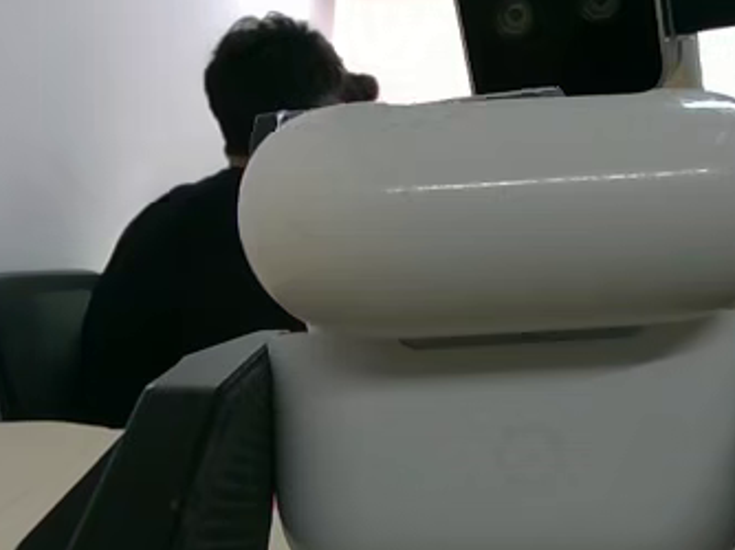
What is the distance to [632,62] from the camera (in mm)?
176

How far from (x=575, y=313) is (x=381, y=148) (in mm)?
24

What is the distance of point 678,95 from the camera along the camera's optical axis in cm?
8.2

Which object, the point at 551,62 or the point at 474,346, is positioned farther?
the point at 551,62

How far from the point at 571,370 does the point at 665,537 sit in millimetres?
19

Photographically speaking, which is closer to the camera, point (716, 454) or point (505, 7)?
point (716, 454)

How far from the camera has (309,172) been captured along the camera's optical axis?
80mm

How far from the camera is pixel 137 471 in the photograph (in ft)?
0.233

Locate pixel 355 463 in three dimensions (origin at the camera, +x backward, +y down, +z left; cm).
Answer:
(-8.8, 1.9, 0.1)

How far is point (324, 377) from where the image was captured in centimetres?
9.0

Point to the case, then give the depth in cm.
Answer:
[518,441], 8.6 cm

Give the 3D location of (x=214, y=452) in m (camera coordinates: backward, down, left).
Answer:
(-0.075, 0.015, 0.013)

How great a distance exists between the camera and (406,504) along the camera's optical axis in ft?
0.286

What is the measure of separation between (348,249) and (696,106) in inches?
1.39

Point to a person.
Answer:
(181, 278)

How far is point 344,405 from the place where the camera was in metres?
0.089

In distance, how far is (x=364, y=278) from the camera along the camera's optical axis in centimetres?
7.9
